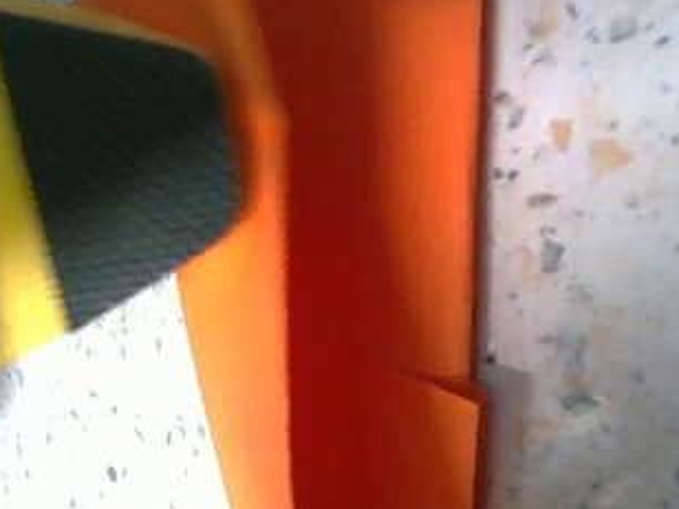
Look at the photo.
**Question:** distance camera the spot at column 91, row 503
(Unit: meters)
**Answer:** About 0.153 meters.

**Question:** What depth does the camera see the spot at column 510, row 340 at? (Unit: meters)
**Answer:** About 0.074 meters.

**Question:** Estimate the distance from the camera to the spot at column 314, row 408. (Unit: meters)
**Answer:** About 0.084 meters.

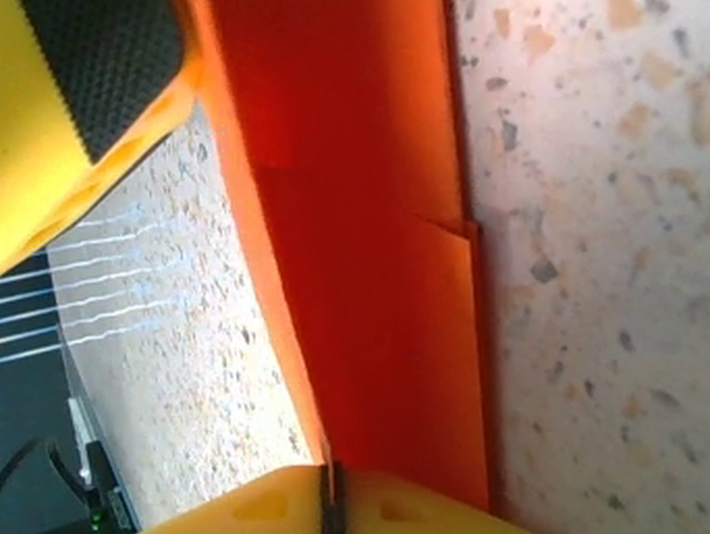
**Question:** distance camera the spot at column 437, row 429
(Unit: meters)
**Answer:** About 0.085 meters.

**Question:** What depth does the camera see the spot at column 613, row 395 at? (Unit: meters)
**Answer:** About 0.065 meters.

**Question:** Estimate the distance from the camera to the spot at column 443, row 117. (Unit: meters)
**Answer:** About 0.073 meters.

